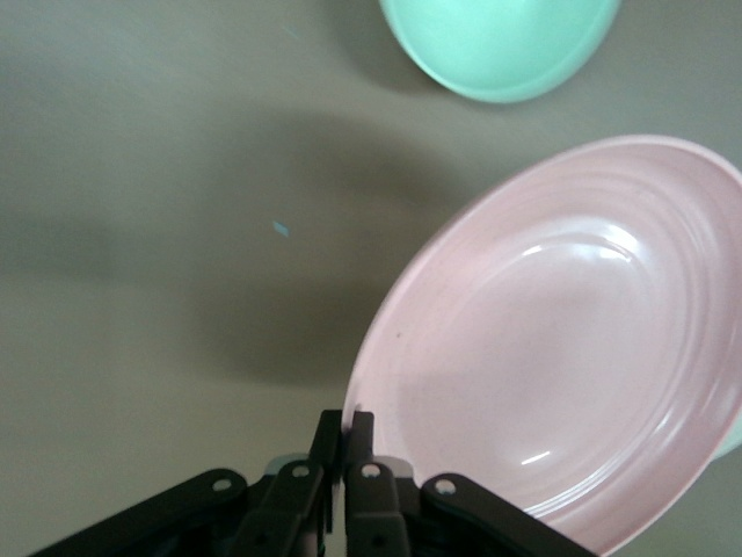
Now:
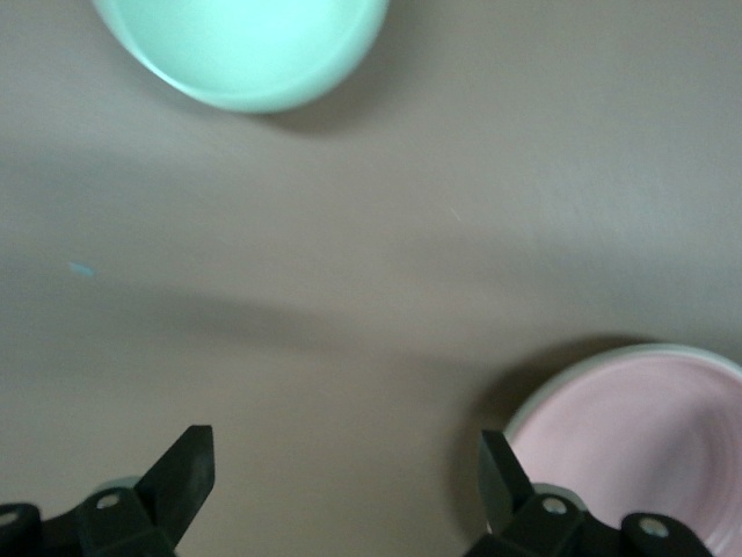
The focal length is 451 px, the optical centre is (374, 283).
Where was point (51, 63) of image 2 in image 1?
[272, 43]
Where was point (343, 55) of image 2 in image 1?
[573, 64]
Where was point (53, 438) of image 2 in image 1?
[246, 375]
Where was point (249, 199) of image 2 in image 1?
[436, 170]
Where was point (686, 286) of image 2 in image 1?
out of view
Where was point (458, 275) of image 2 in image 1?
hidden
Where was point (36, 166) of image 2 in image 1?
[250, 139]
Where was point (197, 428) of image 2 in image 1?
on the gripper
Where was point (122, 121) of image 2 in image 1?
[332, 99]
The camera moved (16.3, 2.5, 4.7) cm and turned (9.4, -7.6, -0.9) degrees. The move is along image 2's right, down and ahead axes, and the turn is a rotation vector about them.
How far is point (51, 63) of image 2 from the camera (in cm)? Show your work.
In image 1: (272, 43)
Lens distortion: small
With the camera's turn undone = (272, 43) rotated by (-9.4, 7.6, 0.9) degrees = (341, 134)
Disparity in x = 341 - 51 = 290 px
Pixels from centre = 341 - 374 = -33 px
Depth = (focal length × move right - pixels from centre × move ahead) / disparity = (451 × 16.3 - (-33) × 4.7) / 290 = (7351.3 - (-155.1)) / 290 = 7506.4 / 290 = 25.9 cm
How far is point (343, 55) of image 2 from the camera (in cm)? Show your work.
In image 1: (573, 64)
Lens distortion: small
With the camera's turn undone = (573, 64) rotated by (-9.4, 7.6, 0.9) degrees = (636, 141)
Disparity in x = 636 - 343 = 293 px
Pixels from centre = 636 - 374 = 262 px
Depth = (focal length × move right - pixels from centre × move ahead) / disparity = (451 × 16.3 - 262 × 4.7) / 293 = (7351.3 - 1231.4) / 293 = 6119.9 / 293 = 20.9 cm
